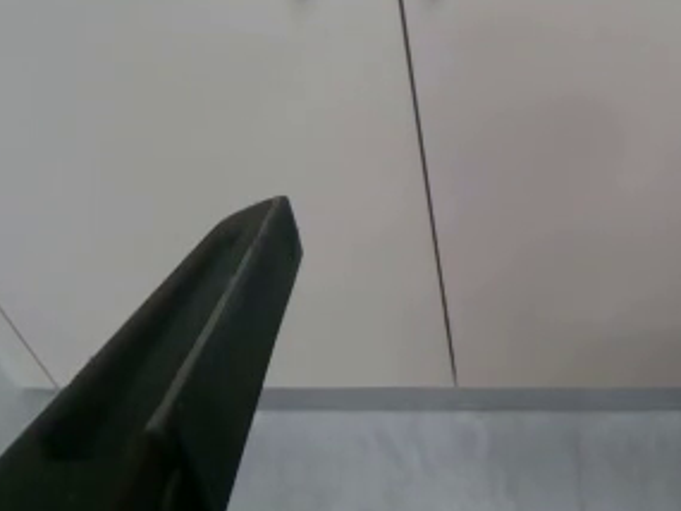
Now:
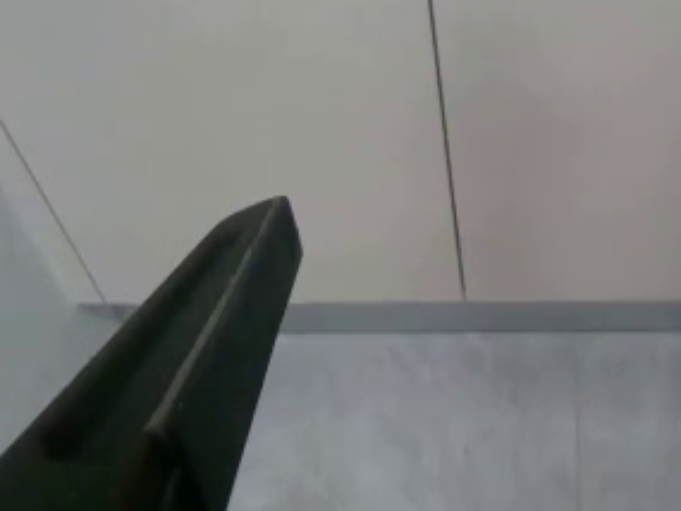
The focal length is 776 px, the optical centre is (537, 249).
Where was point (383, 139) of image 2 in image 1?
[360, 223]
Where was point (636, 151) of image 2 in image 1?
[650, 234]
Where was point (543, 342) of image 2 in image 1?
[543, 419]
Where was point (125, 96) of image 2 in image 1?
[60, 178]
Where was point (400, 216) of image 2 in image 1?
[381, 301]
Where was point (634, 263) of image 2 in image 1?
[645, 348]
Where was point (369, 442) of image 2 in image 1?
out of view
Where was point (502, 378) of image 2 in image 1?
[498, 462]
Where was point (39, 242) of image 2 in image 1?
out of view
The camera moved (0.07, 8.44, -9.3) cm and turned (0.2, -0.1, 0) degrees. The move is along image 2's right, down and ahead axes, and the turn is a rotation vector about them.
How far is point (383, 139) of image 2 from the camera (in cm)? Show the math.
Same point in image 1: (360, 223)
Lens distortion: small
Corrected for the turn = (360, 223) rotated by (-0.2, 0.1, 0) degrees = (361, 226)
Disparity in y = 226 − 139 = 87 px
Pixels from centre = 226 − 249 = -23 px
Depth = (focal length × move down − pixels from centre × move ahead) / disparity = (776 × 8.44 − (-23) × (-9.3)) / 87 = (6549.44 − 213.9) / 87 = 6335.54 / 87 = 72.8 cm
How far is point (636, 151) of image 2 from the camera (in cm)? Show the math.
Same point in image 1: (650, 234)
Lens distortion: small
Corrected for the turn = (650, 234) rotated by (-0.2, 0.1, 0) degrees = (651, 237)
Disparity in y = 237 − 151 = 86 px
Pixels from centre = 237 − 249 = -12 px
Depth = (focal length × move down − pixels from centre × move ahead) / disparity = (776 × 8.44 − (-12) × (-9.3)) / 86 = (6549.44 − 111.6) / 86 = 6437.84 / 86 = 74.9 cm
